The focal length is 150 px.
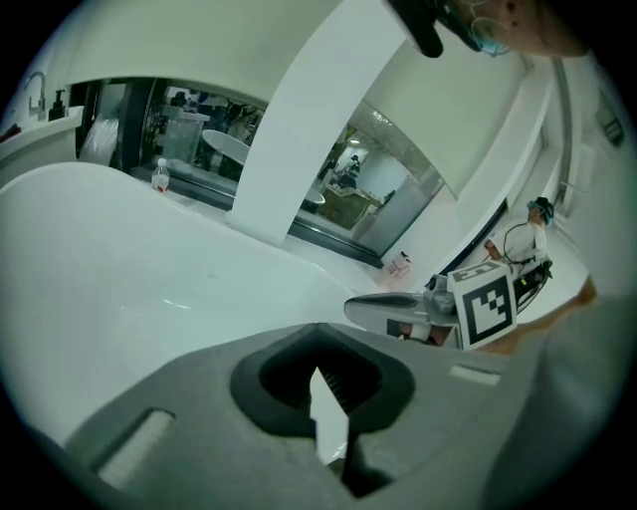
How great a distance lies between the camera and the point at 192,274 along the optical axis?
19.28 inches

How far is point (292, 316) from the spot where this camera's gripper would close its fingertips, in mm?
629

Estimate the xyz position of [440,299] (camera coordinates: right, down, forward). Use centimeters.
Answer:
(12.6, 4.8, 12.6)

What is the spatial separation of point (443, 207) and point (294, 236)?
0.951 meters

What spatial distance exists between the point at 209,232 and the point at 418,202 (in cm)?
120.7

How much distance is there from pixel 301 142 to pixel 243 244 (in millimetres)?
366

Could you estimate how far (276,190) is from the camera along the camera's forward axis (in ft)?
1.410

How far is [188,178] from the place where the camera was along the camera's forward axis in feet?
2.133

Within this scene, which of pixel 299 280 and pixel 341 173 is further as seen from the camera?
pixel 341 173

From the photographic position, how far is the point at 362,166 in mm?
773

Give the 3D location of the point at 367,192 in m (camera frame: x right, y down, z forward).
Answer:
(0.315, -0.378, 0.878)

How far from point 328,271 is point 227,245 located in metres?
0.488

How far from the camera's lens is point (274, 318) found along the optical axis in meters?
0.686

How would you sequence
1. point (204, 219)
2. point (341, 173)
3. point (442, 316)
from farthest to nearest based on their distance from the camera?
point (341, 173)
point (204, 219)
point (442, 316)

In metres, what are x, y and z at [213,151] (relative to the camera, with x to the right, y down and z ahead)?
(-0.663, -0.647, 0.737)

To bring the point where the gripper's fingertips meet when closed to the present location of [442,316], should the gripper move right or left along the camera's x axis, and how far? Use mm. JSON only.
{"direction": "right", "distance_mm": 115}

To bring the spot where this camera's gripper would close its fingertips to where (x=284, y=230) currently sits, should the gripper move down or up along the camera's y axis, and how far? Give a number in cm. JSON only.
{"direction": "up", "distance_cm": 13.3}

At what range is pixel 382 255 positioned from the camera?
1.129 meters

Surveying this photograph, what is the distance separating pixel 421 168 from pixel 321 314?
987 millimetres

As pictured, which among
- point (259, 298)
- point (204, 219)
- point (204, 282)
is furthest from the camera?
point (259, 298)

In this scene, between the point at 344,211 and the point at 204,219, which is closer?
the point at 204,219

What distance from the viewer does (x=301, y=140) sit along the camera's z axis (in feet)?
1.145

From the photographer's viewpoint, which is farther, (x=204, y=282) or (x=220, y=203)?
(x=220, y=203)

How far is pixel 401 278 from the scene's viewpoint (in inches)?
33.04

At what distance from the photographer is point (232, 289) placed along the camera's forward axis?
22.85 inches

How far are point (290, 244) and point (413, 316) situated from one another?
0.687 metres

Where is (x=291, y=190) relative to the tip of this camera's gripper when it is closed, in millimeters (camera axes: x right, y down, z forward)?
(-88, -244, 326)
